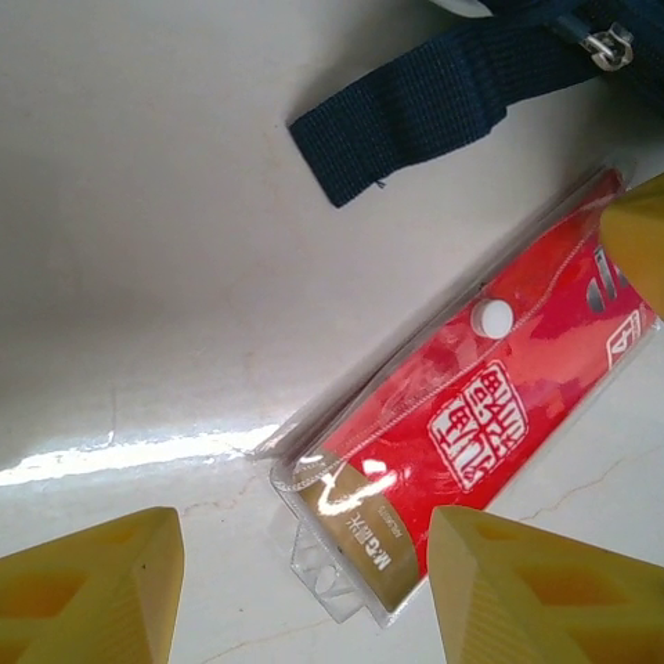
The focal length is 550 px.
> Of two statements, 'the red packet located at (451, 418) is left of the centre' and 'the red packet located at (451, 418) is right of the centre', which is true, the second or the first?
The second.
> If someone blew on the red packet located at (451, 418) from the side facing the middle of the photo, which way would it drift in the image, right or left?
Right.
